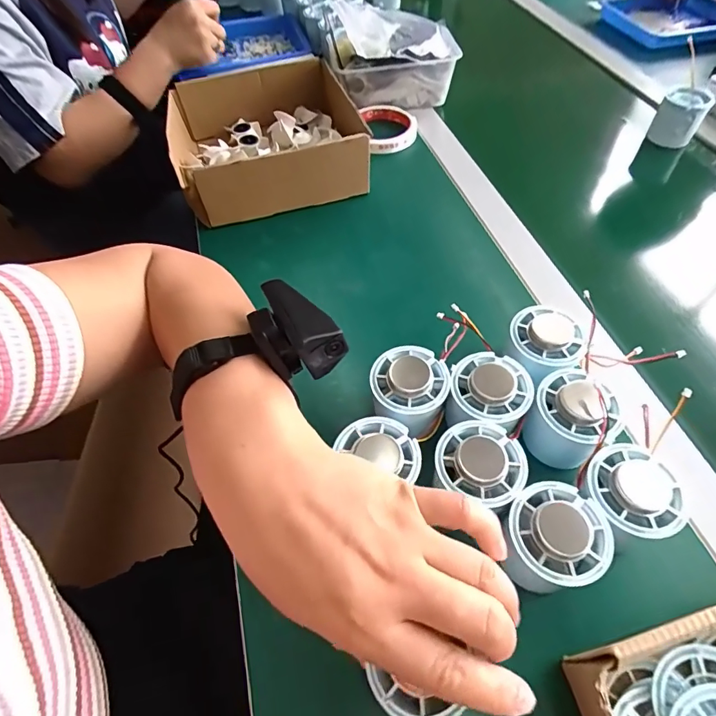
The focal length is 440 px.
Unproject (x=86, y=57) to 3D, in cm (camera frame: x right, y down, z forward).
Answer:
(-37.2, -41.2, 62.0)

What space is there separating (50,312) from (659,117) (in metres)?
0.683

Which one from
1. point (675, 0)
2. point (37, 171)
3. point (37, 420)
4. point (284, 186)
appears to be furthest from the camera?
point (675, 0)

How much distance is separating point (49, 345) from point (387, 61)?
0.512 meters

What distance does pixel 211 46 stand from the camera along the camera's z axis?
0.635m

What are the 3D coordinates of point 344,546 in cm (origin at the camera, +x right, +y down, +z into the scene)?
(-0.6, 7.9, 18.6)

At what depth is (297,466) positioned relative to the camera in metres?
0.202

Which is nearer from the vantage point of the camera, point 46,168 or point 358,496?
point 358,496

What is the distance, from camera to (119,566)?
1.525 feet

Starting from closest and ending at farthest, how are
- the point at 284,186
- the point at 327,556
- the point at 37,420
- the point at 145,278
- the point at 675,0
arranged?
the point at 327,556
the point at 37,420
the point at 145,278
the point at 284,186
the point at 675,0

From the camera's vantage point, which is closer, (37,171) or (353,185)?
(353,185)

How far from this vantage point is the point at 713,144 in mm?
593

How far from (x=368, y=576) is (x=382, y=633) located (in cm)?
2.1

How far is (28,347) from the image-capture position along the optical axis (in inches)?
9.71

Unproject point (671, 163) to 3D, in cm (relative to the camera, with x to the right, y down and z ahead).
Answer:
(42.0, -26.0, 58.0)

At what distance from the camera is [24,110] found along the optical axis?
21.56 inches

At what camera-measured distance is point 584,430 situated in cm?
28.0

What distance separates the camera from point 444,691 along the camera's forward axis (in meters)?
0.173

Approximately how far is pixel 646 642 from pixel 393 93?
0.638 meters

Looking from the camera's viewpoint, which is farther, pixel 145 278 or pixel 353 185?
pixel 353 185

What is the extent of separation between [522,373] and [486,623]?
0.175 metres

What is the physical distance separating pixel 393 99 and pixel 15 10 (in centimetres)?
44.9

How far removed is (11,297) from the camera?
0.807 ft
